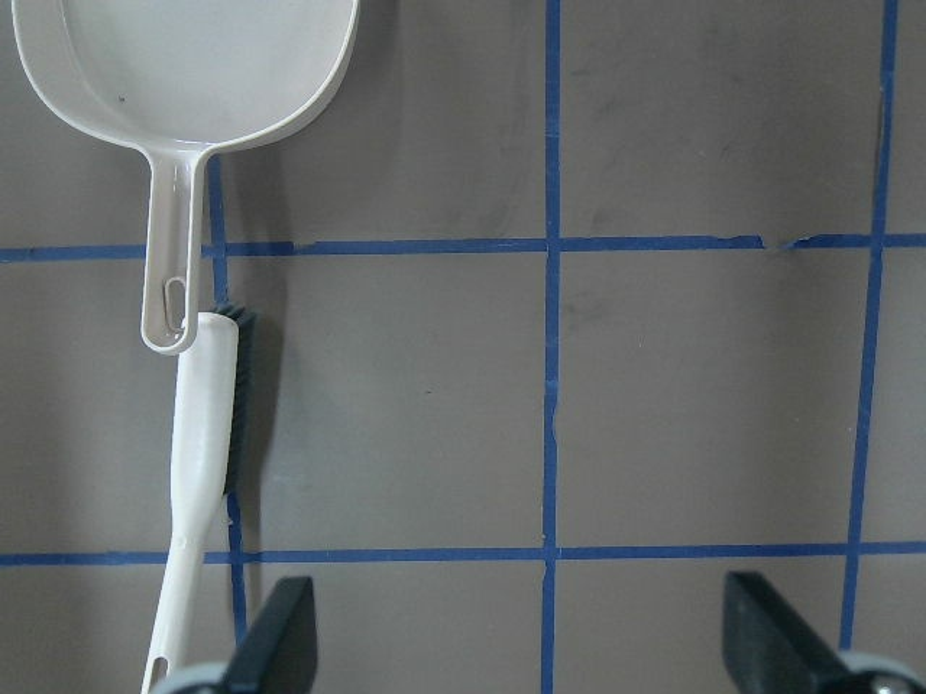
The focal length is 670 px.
Determine the vector, in millimetres, from the camera's origin to the dustpan handle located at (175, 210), with components along x right, y up, z forward. (-184, 82, 416)
Report x, y, z in millimetres for the white dustpan, relative to the camera, with axes x right, y up, z forward. (-209, 185, 470)
